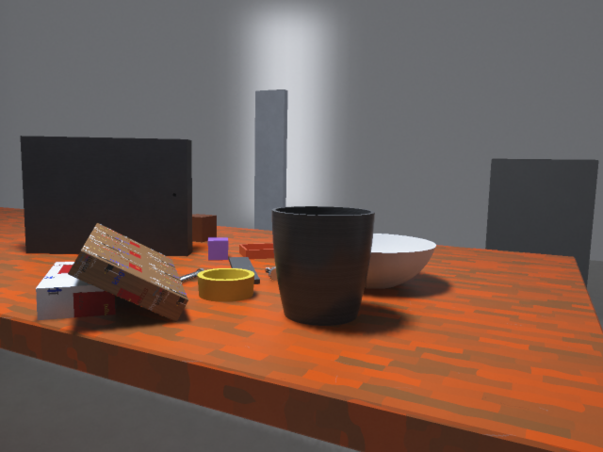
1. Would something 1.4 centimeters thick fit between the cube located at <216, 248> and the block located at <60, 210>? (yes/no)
yes
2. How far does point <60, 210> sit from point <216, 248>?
about 21.7 centimeters
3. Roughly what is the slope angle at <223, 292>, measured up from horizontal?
about 86°
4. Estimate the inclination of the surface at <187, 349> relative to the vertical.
about 90°
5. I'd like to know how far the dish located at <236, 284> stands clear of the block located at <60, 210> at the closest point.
about 18.1 centimeters
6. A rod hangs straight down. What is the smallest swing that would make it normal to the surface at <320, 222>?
about 89°
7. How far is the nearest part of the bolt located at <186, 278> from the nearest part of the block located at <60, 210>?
about 12.1 centimeters
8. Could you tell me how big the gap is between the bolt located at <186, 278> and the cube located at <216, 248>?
about 9.0 centimeters
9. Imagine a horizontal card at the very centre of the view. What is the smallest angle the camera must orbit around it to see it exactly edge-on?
about 7°
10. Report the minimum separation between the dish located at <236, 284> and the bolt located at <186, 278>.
about 3.6 centimeters
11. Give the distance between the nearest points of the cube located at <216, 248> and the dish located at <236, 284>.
about 14.5 centimeters
